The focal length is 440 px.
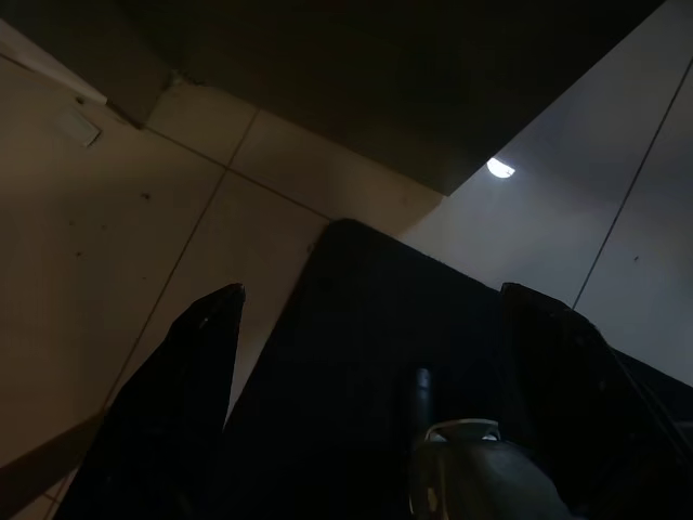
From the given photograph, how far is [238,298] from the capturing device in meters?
0.11

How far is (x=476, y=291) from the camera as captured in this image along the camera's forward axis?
0.68m

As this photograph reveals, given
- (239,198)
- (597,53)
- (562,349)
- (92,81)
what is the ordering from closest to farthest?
(562,349)
(597,53)
(92,81)
(239,198)

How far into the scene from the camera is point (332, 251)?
69.9 cm

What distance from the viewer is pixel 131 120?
0.70m

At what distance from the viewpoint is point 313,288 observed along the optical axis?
2.280 ft

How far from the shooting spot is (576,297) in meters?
0.68

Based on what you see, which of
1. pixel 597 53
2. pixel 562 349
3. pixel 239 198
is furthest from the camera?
pixel 239 198

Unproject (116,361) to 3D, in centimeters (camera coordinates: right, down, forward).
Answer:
(-38.4, 16.6, 71.6)

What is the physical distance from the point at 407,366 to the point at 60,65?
622 millimetres

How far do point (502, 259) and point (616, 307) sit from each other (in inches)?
7.51

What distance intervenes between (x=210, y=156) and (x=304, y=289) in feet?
0.90

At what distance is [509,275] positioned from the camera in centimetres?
68.5

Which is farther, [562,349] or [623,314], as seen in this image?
[623,314]

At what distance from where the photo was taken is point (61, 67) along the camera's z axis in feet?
1.77

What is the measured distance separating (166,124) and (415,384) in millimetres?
592

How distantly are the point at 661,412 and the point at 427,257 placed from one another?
629 mm

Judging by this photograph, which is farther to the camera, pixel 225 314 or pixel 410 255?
pixel 410 255

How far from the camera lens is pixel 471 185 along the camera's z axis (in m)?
0.69

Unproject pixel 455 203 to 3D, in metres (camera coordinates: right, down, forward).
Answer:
(0.174, -0.093, 0.695)

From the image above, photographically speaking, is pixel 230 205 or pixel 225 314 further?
pixel 230 205

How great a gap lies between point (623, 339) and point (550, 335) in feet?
2.33

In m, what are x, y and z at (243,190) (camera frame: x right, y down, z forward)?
(-0.172, -0.118, 0.716)
